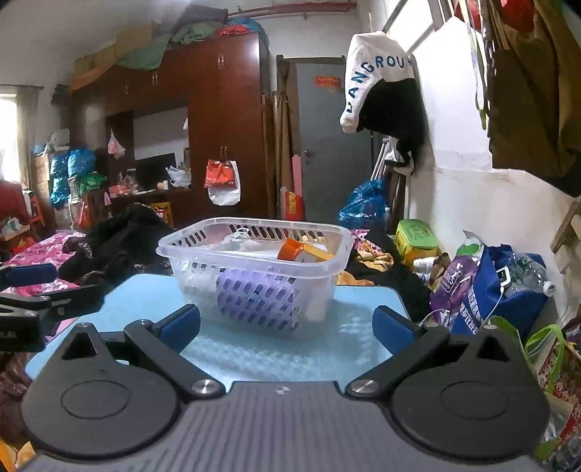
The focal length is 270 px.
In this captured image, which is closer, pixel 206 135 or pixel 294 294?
pixel 294 294

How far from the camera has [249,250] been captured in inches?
17.74

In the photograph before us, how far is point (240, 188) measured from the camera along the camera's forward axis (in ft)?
8.494

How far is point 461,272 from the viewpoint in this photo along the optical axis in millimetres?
799

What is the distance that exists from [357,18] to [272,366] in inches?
139.11

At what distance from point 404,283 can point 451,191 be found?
465 millimetres

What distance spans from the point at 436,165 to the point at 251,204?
1831 mm

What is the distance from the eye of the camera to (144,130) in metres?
2.947

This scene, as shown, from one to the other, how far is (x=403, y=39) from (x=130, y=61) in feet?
9.303

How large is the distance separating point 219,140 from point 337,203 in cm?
139.1

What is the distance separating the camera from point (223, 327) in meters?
0.400

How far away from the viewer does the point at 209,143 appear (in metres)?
2.485

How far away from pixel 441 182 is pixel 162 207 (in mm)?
2602

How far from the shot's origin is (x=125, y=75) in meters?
2.283

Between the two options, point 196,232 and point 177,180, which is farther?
point 177,180

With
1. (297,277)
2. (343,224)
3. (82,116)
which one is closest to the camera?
(297,277)

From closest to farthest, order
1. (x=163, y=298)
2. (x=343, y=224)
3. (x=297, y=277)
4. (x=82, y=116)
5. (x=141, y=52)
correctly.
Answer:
(x=297, y=277) → (x=163, y=298) → (x=343, y=224) → (x=141, y=52) → (x=82, y=116)

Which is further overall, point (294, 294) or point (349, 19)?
point (349, 19)

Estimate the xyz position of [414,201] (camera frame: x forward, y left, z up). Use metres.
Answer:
(1.504, -0.771, 0.251)

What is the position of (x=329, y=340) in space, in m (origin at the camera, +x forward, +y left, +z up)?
(0.369, -0.060, -0.140)

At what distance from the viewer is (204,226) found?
0.510 m

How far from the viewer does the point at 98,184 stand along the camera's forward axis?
259.2 cm

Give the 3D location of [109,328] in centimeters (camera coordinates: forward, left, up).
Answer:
(37.6, 30.8, -14.7)
